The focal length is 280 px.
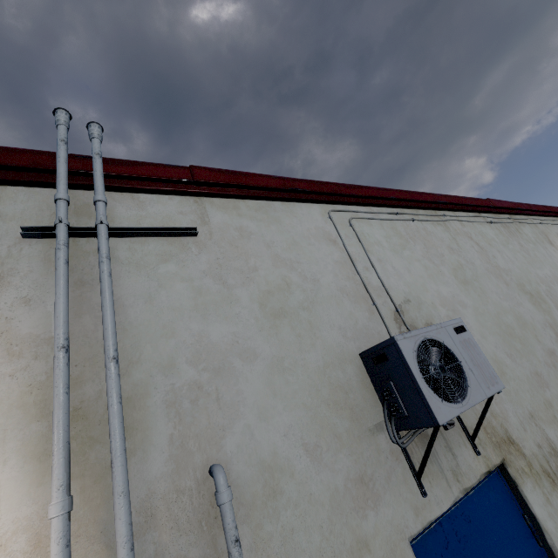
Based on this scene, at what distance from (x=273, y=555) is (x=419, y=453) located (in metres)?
1.14

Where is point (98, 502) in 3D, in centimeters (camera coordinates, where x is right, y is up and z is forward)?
(-77, -95, 119)

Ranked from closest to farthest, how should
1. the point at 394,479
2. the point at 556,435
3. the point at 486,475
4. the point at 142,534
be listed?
the point at 142,534
the point at 394,479
the point at 486,475
the point at 556,435

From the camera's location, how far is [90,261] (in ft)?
5.58

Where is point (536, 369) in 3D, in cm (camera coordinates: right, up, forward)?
(269, -94, 292)

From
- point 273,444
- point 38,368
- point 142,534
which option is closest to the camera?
point 142,534

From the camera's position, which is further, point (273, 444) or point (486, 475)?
point (486, 475)

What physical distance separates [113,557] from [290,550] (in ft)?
2.57

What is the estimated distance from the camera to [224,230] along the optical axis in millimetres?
2244

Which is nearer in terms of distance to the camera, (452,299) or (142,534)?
(142,534)

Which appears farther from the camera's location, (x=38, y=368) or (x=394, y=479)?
(x=394, y=479)

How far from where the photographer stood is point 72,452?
48.6 inches

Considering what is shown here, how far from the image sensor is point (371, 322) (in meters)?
2.35

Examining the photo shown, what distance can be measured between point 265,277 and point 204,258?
477 millimetres

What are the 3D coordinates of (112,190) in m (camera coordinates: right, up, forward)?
(-1.20, 0.64, 2.01)

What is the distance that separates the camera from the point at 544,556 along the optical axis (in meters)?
1.93

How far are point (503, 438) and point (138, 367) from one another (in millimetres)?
2792

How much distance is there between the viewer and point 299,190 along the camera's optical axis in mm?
2781

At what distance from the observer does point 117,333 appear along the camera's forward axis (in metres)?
1.55

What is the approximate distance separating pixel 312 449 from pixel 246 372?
1.92 feet

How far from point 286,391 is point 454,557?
1.42 meters

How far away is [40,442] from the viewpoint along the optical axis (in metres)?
1.21

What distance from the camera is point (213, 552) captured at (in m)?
1.25
